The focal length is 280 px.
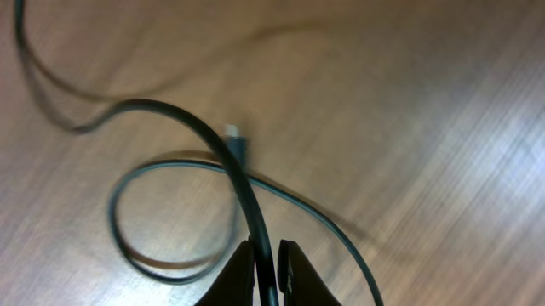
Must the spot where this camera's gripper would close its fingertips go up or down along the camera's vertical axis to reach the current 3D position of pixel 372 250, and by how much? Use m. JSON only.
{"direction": "down", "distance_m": 0.043}

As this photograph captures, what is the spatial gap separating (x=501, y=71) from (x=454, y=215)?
115 mm

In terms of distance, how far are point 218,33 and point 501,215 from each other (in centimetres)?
26.6

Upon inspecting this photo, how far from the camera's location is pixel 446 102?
212 millimetres

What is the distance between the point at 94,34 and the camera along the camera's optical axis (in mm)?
242

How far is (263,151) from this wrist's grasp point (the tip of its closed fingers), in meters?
0.137

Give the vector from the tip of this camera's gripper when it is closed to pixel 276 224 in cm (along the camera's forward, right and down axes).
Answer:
(13.1, 0.5, 2.5)

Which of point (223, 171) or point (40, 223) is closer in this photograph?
point (223, 171)

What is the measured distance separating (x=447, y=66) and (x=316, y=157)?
12.3 centimetres

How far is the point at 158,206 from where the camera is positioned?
0.237m

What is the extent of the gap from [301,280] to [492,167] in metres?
0.218

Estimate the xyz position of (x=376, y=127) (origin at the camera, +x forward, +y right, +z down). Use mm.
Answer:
(217, 84, -19)

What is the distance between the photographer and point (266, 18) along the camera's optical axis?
22.5 centimetres

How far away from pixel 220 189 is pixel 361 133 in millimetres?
123

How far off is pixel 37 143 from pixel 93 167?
60 mm

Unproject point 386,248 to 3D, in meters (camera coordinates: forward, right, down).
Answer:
(0.218, 0.092, 0.076)

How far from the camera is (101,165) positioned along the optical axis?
0.794ft

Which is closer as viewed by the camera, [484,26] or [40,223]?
[484,26]

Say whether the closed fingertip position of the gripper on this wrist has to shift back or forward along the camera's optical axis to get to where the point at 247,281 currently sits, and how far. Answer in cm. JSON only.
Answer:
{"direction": "back", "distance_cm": 2.5}

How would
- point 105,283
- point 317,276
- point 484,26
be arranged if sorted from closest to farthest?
point 317,276 → point 484,26 → point 105,283

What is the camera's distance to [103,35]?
24.1 centimetres

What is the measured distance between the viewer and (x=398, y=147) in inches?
8.50

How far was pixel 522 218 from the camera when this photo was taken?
8.17 inches

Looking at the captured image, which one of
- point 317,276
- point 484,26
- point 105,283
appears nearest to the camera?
point 317,276

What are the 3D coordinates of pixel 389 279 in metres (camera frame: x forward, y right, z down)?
(0.218, 0.095, 0.101)

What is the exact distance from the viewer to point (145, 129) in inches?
9.35

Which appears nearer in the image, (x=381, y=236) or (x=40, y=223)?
(x=381, y=236)
